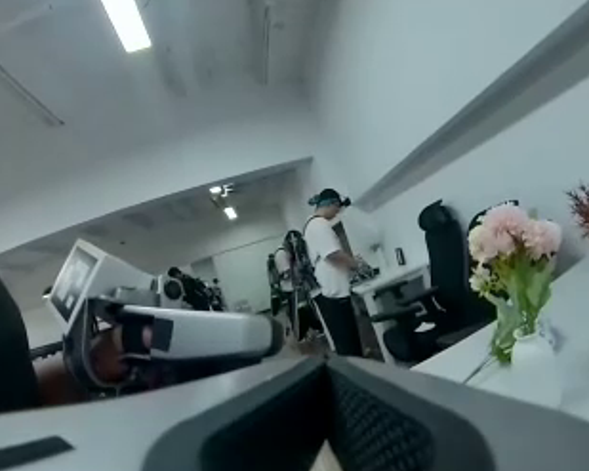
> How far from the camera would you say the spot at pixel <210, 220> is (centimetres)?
Its depth is about 476.5 centimetres.
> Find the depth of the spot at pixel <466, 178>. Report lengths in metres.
Roughly 1.393 metres from the viewpoint.
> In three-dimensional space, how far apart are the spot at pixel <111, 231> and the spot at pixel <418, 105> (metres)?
Around 4.815 metres.
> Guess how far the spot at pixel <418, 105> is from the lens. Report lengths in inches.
It's about 54.5 inches away.
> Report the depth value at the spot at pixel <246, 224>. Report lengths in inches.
It's about 190.4 inches away.
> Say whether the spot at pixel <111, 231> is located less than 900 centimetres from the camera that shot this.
Yes
